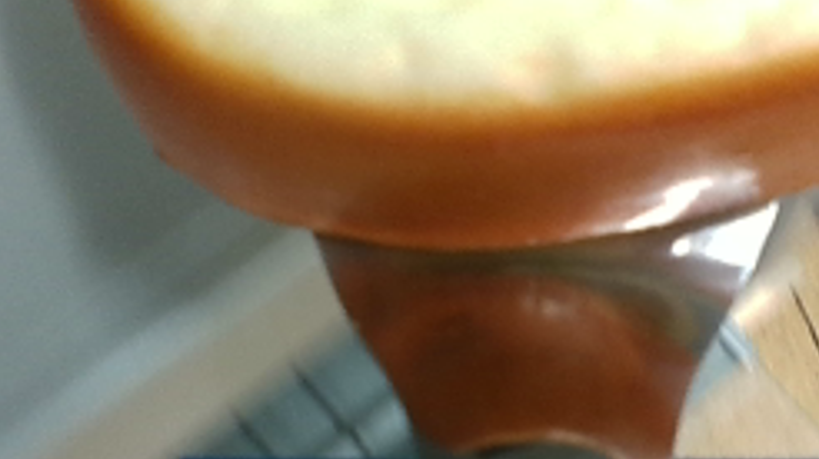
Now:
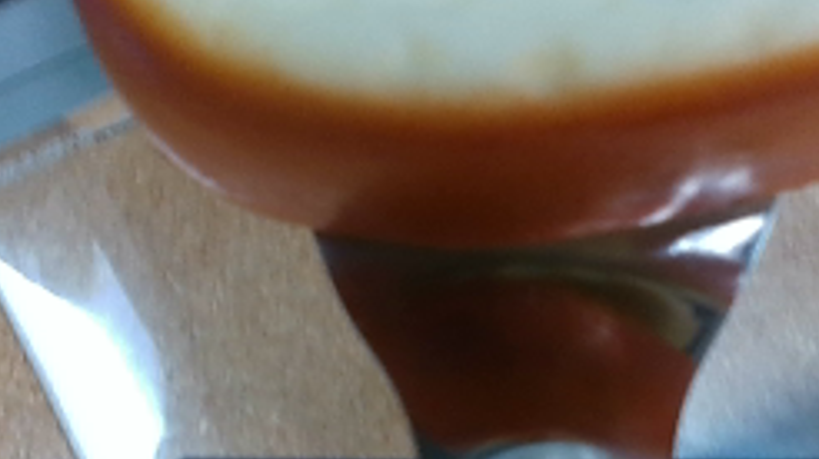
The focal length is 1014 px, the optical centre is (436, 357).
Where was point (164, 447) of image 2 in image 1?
out of view
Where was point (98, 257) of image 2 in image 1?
out of view
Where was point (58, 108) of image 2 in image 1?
out of view
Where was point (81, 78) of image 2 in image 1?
out of view
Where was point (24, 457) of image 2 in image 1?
out of view
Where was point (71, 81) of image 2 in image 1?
out of view
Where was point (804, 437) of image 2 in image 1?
out of view
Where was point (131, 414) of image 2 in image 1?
out of view
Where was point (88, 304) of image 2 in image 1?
out of view
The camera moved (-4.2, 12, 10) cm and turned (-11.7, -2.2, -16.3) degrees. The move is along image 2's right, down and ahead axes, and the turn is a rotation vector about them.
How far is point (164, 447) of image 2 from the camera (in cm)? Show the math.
In image 1: out of view, so can't triangulate
Depth by eye ≈ 26.4 cm
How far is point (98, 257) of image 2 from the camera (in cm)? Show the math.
In image 1: out of view, so can't triangulate
Depth by eye ≈ 26.7 cm
